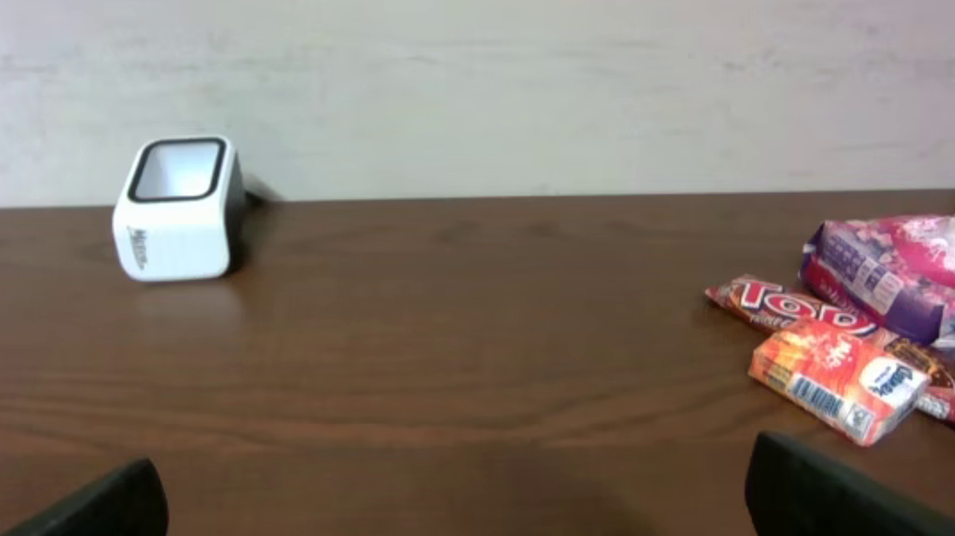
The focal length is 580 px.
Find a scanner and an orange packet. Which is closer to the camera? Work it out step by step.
Scanner: at (180, 209), depth ≈ 44.2 cm
Orange packet: at (840, 376), depth ≈ 32.4 cm
Compare the depths: 32.4 < 44.2
Closer to the camera: orange packet
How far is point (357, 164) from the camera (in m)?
0.594
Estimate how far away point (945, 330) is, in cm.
34.4
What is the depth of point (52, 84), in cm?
54.4
